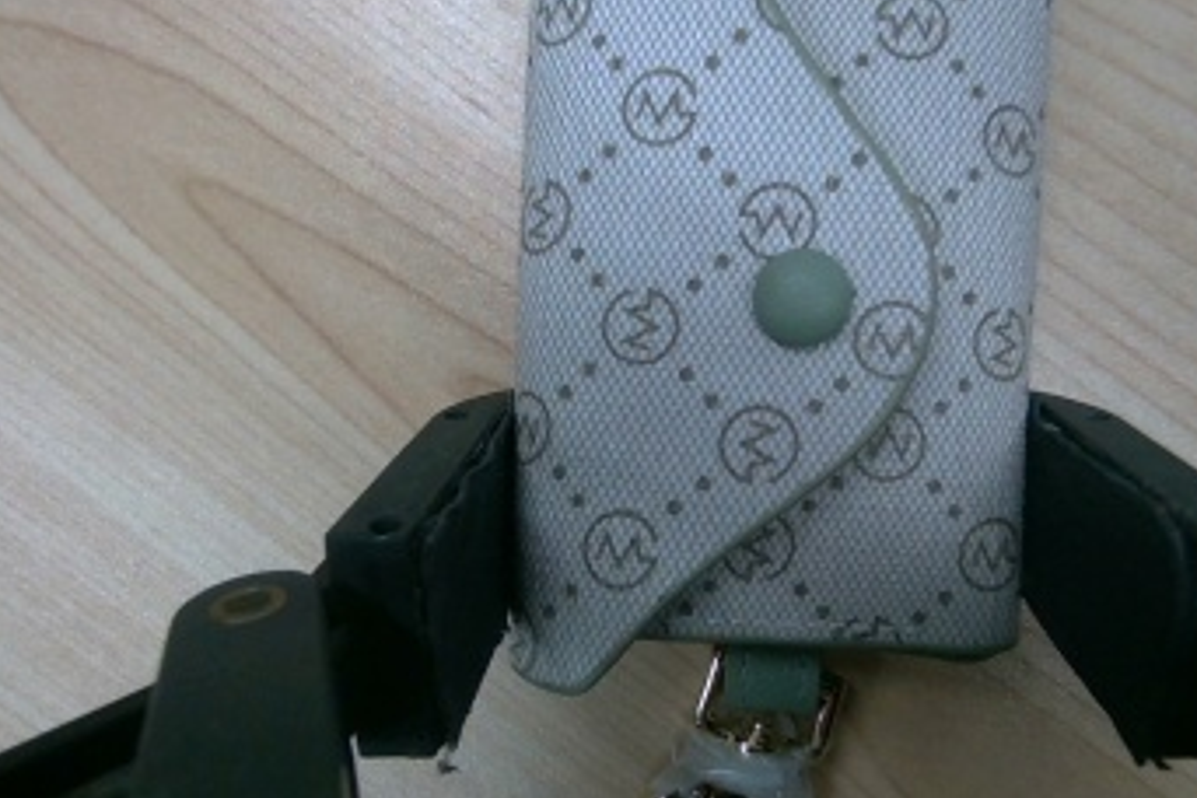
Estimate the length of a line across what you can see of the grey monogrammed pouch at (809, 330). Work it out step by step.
True span ≈ 5.2 cm
Opposite edges: (523, 327), (1027, 333)
Span in the image = √((1027 − 523)² + (333 − 327)²) = 504 px
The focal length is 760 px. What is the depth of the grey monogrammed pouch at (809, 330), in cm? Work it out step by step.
Depth = focal length × true span / span in the image = 760 × 5.2 / 504 = 7.8 cm
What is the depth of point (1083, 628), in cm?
7.7
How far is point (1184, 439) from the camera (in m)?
0.107
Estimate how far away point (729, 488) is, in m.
0.076
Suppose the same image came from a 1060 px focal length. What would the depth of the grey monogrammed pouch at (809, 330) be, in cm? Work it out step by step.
Depth = focal length × true span / span in the image = 1060 × 5.2 / 504 = 10.9 cm
